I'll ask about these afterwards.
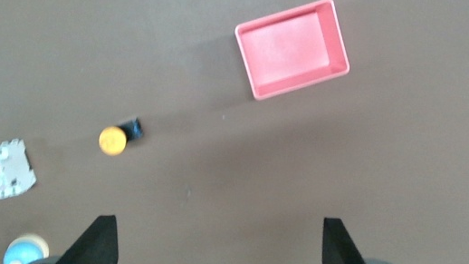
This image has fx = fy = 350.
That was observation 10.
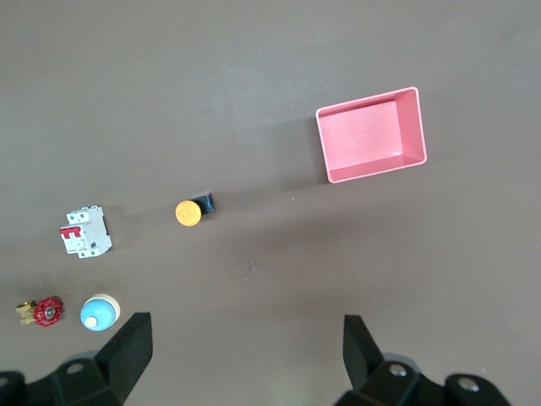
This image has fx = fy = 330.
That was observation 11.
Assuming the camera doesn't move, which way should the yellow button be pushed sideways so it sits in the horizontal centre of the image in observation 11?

right

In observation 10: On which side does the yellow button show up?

left

